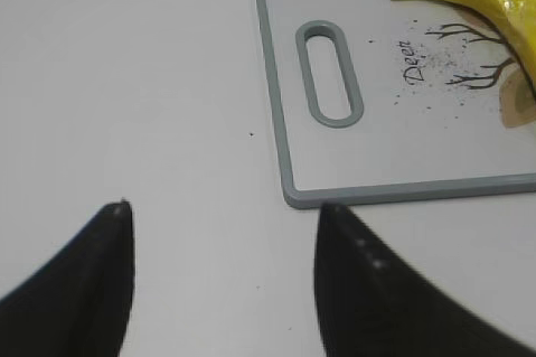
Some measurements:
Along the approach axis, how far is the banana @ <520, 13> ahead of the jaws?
approximately 31.0 centimeters

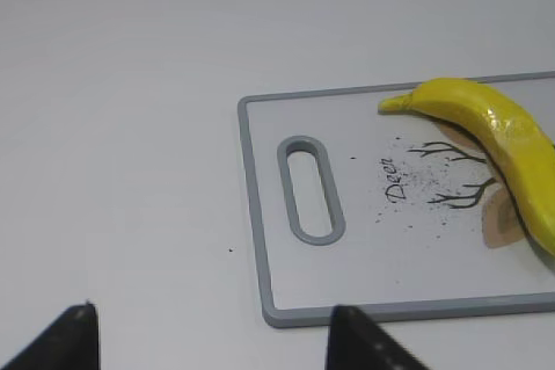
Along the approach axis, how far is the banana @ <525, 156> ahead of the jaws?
approximately 29.2 centimeters

